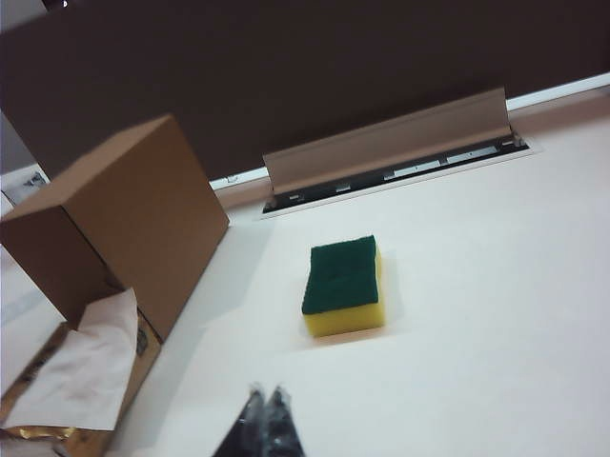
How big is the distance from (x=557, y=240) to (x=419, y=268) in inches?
4.93

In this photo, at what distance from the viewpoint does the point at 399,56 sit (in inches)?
24.93

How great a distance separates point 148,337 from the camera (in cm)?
43.1

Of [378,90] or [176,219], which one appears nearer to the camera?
[176,219]

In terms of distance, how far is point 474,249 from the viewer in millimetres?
427

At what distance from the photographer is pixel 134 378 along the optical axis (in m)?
0.403

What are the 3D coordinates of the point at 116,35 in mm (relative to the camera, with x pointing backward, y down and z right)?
(-656, -288, -292)

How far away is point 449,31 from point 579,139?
22.6cm

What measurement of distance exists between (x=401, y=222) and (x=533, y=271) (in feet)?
0.540

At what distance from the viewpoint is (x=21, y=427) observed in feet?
1.084

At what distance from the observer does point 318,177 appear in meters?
0.701

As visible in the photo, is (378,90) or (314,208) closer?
(314,208)

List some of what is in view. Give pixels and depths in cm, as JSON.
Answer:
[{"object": "sponge", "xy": [344, 287], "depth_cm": 39.6}]

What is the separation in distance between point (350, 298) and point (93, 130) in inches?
23.27

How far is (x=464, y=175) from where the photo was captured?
55.6 centimetres

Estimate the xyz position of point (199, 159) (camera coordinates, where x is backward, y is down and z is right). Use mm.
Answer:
(-755, -118, -193)

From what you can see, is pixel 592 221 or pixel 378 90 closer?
pixel 592 221

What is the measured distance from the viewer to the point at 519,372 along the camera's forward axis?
0.302 meters
